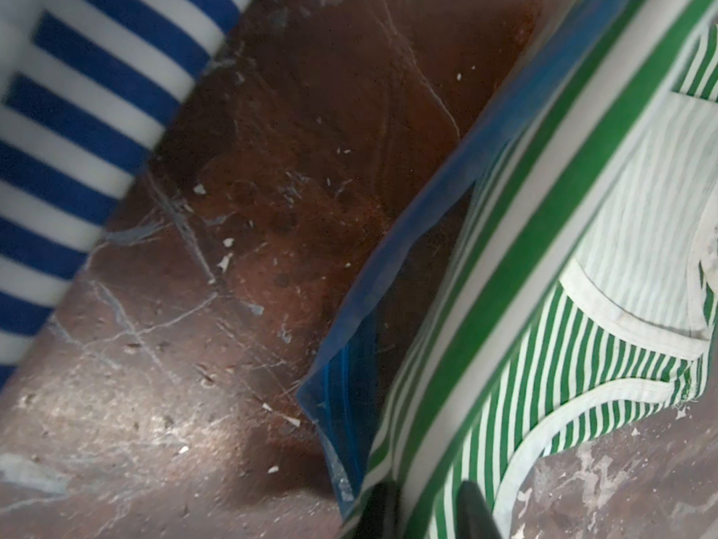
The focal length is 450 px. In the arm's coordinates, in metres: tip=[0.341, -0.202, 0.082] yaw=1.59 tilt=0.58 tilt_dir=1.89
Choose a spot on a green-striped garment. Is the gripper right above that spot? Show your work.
Green-striped garment: at (536, 349)
Where the gripper would land: (319, 359)
Error right in the image ≈ 0.086 m
Error up in the image ≈ -0.015 m, after correcting for the viewing angle (in raw pixels, the point is above the landing spot)
Image right, in the arm's axes = (cos(yaw), sin(yaw)) = (cos(1.59), sin(1.59)) = (-0.019, 1.000)
Image up, in the arm's axes = (-sin(yaw), cos(yaw)) = (-1.000, -0.019)
Move = error right * image right + error up * image up = 0.086 * (-0.019, 1.000) + (-0.015) * (-1.000, -0.019) = (0.013, 0.086) m
Target = tip + move = (0.341, -0.202) + (0.013, 0.086) = (0.354, -0.116) m
Length of the move = sqrt(0.013^2 + 0.086^2) = 0.087 m
Lined up (within 0.02 m)? 0.087 >= 0.02, so no
